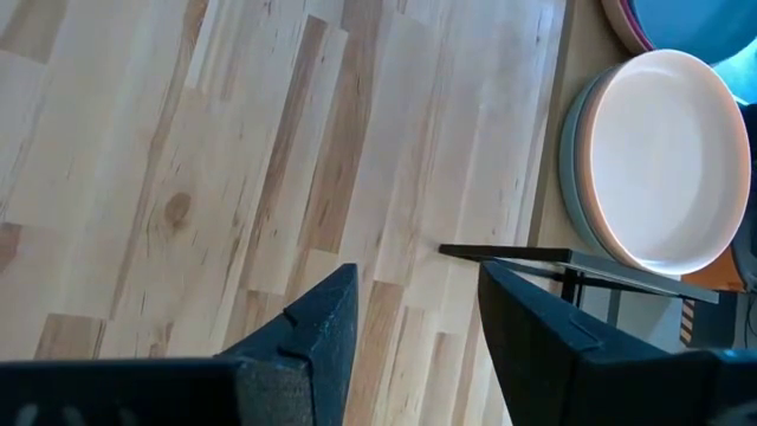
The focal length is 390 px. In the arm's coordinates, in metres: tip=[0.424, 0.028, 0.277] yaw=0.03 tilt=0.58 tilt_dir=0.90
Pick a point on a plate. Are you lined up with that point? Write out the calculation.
Plate: pixel (664, 169)
Spot straight below the gripper: (282, 253)
Error right in the picture ≈ 0.307 m
Error up in the picture ≈ 0.075 m
Picture right, in the arm's axes = (cos(yaw), sin(yaw)) = (cos(0.03), sin(0.03)) = (1.000, 0.030)
Picture up, in the arm's axes = (-sin(yaw), cos(yaw)) = (-0.030, 1.000)
Move = error right × picture right + error up × picture up = 0.307 × (1.000, 0.030) + 0.075 × (-0.030, 1.000) = (0.305, 0.084) m
New position = tip + move = (0.424, 0.028) + (0.305, 0.084) = (0.729, 0.112) m
Length of the move = √(0.305² + 0.084²) = 0.316 m
Lined up (within 0.02 m)? 0.316 ≥ 0.02, so no
